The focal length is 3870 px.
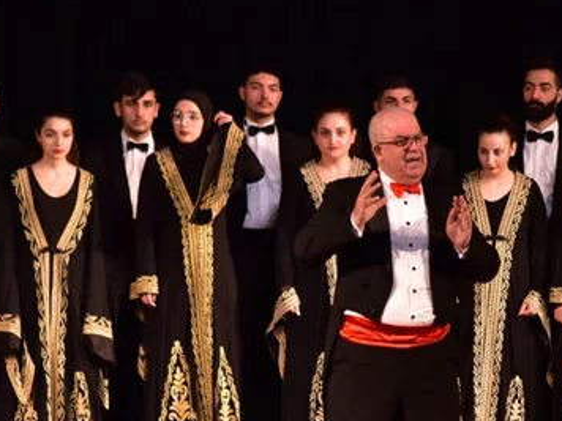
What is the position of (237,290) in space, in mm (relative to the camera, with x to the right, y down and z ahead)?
(-158, 292, 14058)

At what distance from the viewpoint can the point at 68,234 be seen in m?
13.5

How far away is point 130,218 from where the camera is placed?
14177mm

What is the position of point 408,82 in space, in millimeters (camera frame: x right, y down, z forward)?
(463, -466, 14104)

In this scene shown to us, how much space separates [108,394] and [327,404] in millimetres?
4066

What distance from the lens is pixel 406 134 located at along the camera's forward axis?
968 cm

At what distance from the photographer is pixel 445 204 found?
10.0m

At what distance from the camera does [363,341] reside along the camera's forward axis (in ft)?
32.3

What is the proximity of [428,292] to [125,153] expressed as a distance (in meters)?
4.63

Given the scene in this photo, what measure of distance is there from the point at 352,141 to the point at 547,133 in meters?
0.98

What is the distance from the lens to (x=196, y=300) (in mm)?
13598

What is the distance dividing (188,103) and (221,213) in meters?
0.42

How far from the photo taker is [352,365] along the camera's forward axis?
387 inches

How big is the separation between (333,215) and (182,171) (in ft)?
12.4

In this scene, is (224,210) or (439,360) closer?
(439,360)

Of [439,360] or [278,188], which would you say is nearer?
[439,360]

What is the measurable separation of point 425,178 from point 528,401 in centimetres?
93

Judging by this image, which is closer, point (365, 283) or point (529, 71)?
point (365, 283)

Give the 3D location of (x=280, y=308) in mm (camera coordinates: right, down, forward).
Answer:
(-3, 343, 13582)

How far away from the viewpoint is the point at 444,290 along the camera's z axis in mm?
9895

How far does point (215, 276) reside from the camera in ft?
44.8
